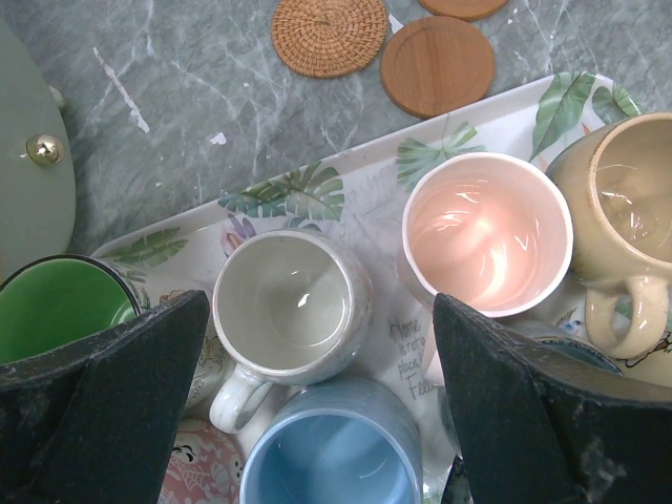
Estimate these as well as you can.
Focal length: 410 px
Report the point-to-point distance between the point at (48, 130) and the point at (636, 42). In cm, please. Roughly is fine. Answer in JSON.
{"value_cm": 46}
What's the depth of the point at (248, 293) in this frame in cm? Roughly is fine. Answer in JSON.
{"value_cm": 26}
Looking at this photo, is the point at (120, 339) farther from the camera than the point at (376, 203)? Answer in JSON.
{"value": false}
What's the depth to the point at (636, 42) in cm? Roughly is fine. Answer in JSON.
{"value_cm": 32}
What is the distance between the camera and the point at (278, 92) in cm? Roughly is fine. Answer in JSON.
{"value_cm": 35}
